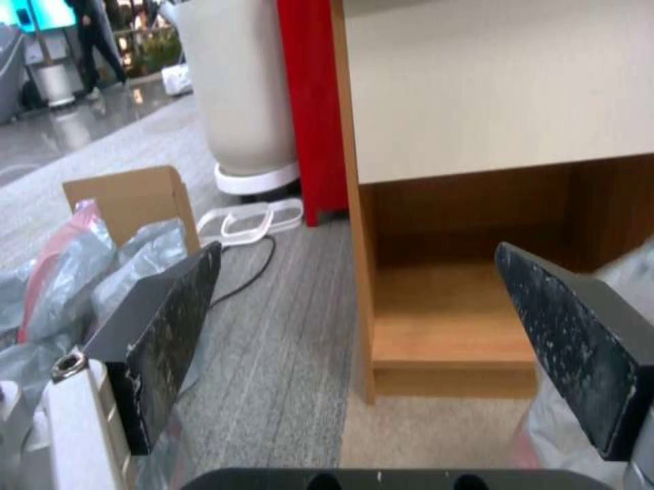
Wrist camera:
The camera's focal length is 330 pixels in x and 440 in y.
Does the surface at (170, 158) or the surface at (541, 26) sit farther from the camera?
The surface at (170, 158), by depth.
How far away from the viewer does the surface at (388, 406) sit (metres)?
I'd estimate 0.499 metres.
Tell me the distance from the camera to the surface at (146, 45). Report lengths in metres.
Roughly 5.079 metres.
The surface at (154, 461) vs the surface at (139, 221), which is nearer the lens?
Pretty sure it's the surface at (154, 461).
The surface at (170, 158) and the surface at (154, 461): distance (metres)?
It's about 1.620 metres.
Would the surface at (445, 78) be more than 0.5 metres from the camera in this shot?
No
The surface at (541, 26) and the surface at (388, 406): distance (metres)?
They're about 0.400 metres apart.
